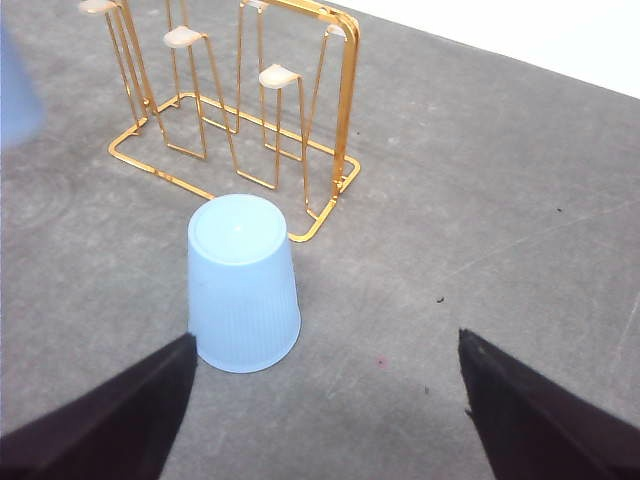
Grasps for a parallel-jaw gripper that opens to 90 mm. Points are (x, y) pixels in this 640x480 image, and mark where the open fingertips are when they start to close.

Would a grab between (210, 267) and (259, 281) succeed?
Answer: No

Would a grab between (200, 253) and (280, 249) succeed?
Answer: No

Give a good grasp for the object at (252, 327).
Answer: [[171, 277], [306, 264]]

